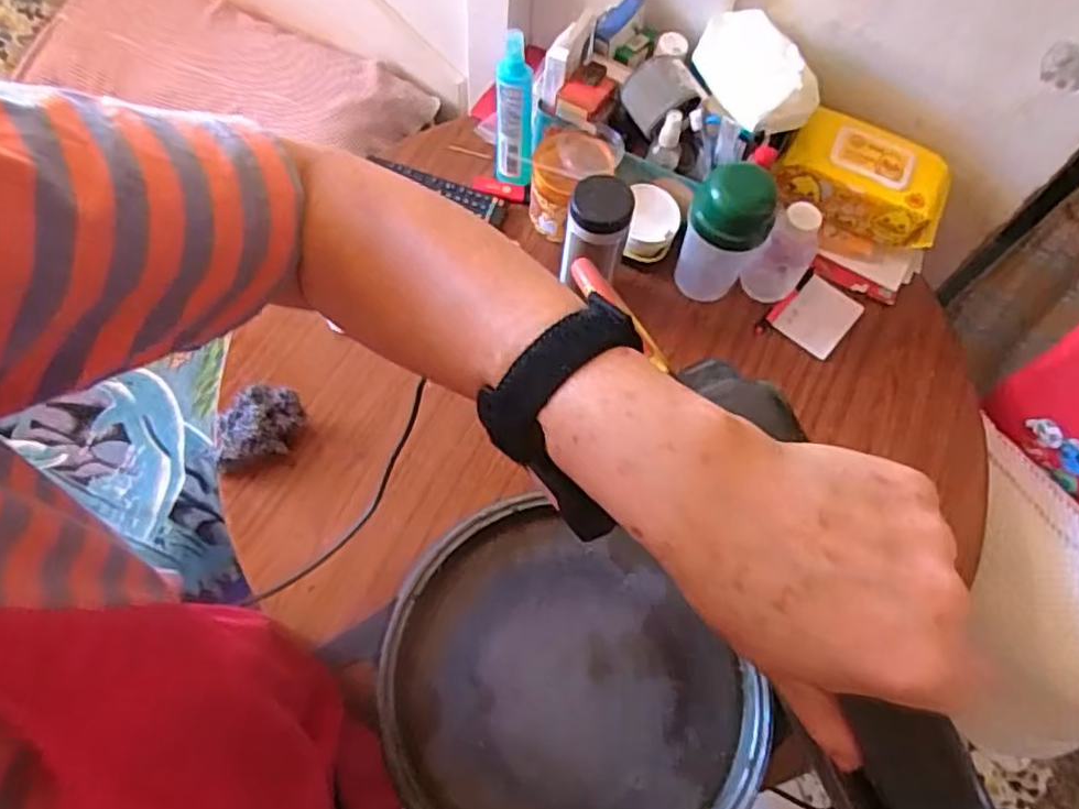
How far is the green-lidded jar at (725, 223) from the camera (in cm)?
81.3
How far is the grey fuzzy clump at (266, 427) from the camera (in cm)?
75.8
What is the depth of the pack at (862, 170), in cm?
88.0
